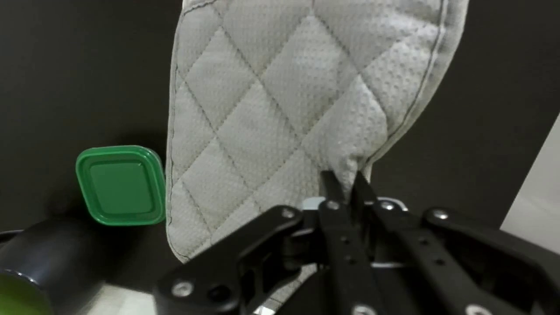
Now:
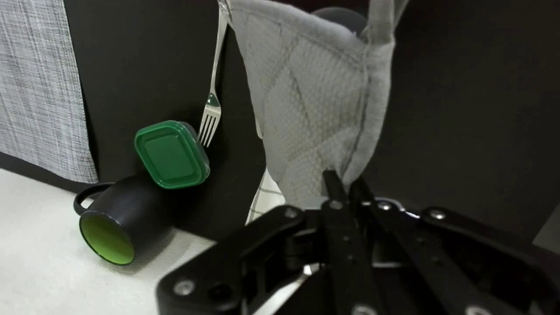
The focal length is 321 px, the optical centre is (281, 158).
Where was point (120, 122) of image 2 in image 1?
[35, 152]
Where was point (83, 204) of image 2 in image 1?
out of view
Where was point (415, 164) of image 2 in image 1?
[381, 188]
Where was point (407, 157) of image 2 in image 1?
[374, 181]
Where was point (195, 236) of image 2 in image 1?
[129, 290]
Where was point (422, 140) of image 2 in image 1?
[388, 163]
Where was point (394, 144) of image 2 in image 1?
hidden
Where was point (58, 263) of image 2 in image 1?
out of view
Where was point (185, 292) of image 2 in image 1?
on the gripper
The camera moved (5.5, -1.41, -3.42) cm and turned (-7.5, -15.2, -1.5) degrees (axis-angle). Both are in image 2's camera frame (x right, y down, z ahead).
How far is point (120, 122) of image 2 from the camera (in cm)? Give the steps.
In image 1: (35, 152)
Lens distortion: small
Corrected for the turn = (35, 152) rotated by (7.5, 15.2, 1.5) degrees = (148, 109)
Shift in x = 148 - 120 = 28 px
Pixels from centre = 148 - 281 = -133 px
Depth = (focal length × move right - pixels from centre × move ahead) / shift = (321 × 5.5 - (-133) × (-3.42)) / 28 = (1765.5 - 454.86) / 28 = 1310.64 / 28 = 46.8 cm
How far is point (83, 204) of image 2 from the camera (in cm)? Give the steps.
In image 1: out of view, so can't triangulate
Estimated depth ≈ 49.5 cm
